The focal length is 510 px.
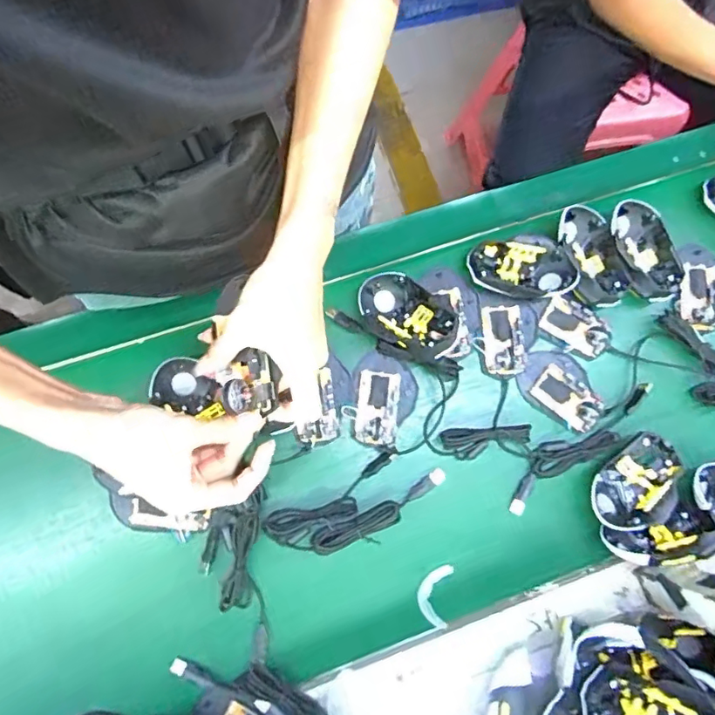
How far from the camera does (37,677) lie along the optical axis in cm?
50.6

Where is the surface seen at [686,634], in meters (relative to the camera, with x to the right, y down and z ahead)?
(0.327, 0.275, 0.510)

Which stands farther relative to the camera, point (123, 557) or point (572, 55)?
point (572, 55)

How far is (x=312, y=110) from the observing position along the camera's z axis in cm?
35.4

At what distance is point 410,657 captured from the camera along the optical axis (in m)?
0.533

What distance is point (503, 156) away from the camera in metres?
0.870

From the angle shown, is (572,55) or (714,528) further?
(572,55)

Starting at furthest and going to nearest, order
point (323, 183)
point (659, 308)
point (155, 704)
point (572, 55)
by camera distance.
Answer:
1. point (572, 55)
2. point (659, 308)
3. point (155, 704)
4. point (323, 183)

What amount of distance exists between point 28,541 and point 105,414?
310 mm

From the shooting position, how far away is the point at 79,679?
0.511m

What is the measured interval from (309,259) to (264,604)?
14.77 inches

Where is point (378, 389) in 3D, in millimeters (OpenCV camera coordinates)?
(24, 36, 578)

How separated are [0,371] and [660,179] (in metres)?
0.737

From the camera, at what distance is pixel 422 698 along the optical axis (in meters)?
0.519

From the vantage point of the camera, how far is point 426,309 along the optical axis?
58.5 centimetres

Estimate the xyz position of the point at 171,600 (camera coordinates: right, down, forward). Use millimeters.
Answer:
(-204, 266, 562)

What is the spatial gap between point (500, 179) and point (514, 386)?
43.2 centimetres

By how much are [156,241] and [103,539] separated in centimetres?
33.5

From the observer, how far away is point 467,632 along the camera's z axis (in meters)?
0.548

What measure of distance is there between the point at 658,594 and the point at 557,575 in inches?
3.79

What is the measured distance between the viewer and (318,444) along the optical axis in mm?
572

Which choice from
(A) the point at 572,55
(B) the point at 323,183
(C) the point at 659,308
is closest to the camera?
(B) the point at 323,183

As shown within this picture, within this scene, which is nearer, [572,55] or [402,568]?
[402,568]
